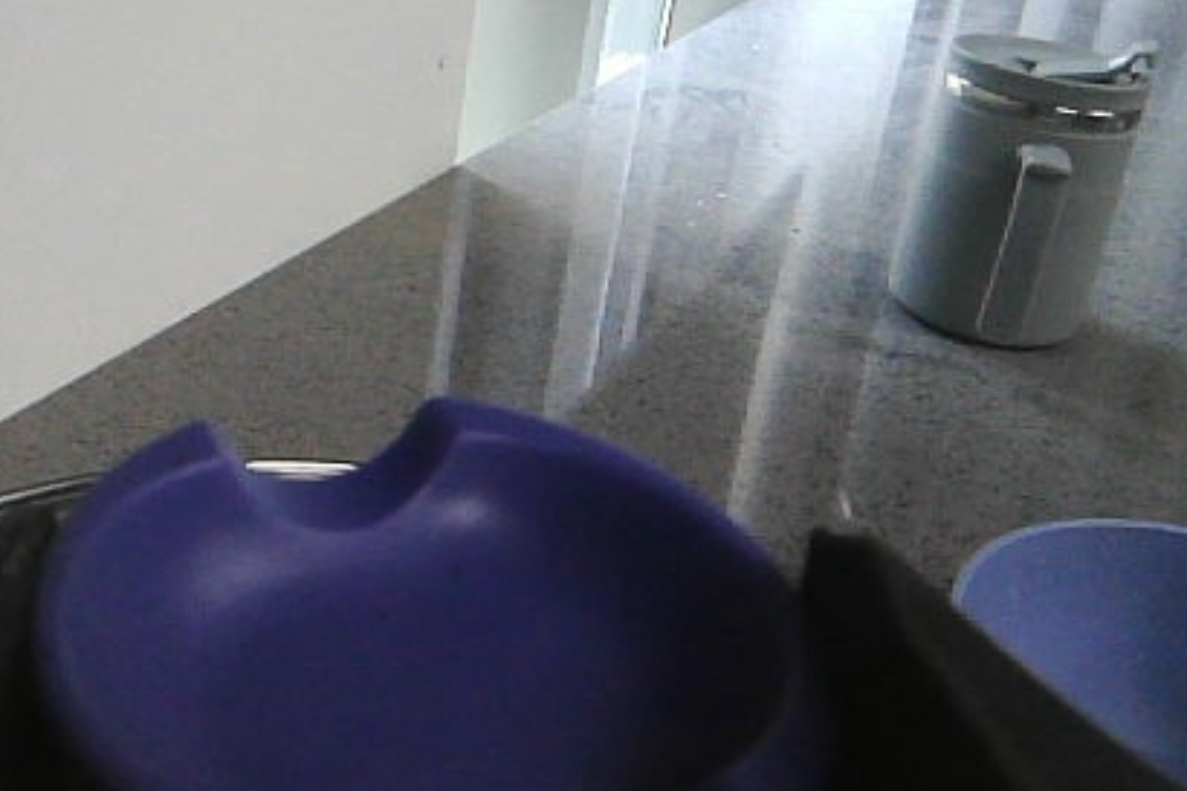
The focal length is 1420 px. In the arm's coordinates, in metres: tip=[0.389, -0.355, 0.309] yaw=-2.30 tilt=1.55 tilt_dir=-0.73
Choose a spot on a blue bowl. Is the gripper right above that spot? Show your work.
Blue bowl: pixel (473, 693)
Spot straight below the gripper: (440, 620)
Gap right in the image ≈ 0.001 m
Gap up in the image ≈ -0.014 m
Image right, in the arm's axes = (cos(yaw), sin(yaw)) = (cos(-2.30), sin(-2.30)) = (-0.666, -0.746)
Image up, in the arm's axes = (-sin(yaw), cos(yaw)) = (0.746, -0.666)
Move = gap right × image right + gap up × image up = 0.001 × (-0.666, -0.746) + (-0.014) × (0.746, -0.666) = (-0.011, 0.009) m
Target = tip + move = (0.389, -0.355) + (-0.011, 0.009) = (0.378, -0.346) m
Distance to move = √((-0.011)² + 0.009²) = 0.014 m
Lined up (within 0.02 m)? 0.014 < 0.02, so yes
